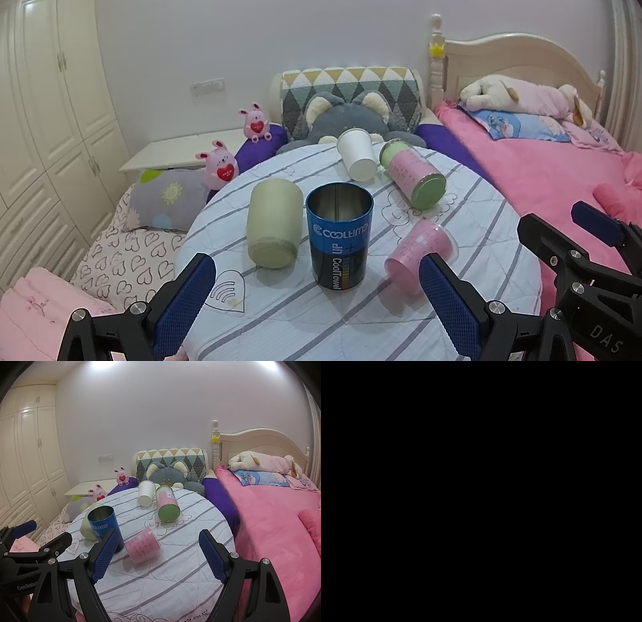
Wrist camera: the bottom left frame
(1) Which one is closer up, point column 211, row 546 or the pink cup located at column 143, row 545?
Solution: point column 211, row 546
(2) Answer this for the image: the blue cup located at column 105, row 525 closer to the camera than point column 162, row 593?
Solution: no
(3) Looking at this photo, is point column 143, row 517 or point column 98, row 424 farther from where the picture was taken?
Solution: point column 98, row 424
(4) How much distance separates the camera from point column 109, row 556 (centimeters)? Number only.
Solution: 8.8
(5) Which is nearer in depth, point column 141, row 518 or point column 204, row 484?
Solution: point column 141, row 518
(6) Find the distance between the pink cup located at column 143, row 545 and the blue cup located at column 105, row 525. Answer in centimeters. Number only.
Solution: 8.9
(7) Estimate the real-world distance between point column 162, row 593 and point column 143, row 517. Answer in centimeters. Number only.
Solution: 25.6
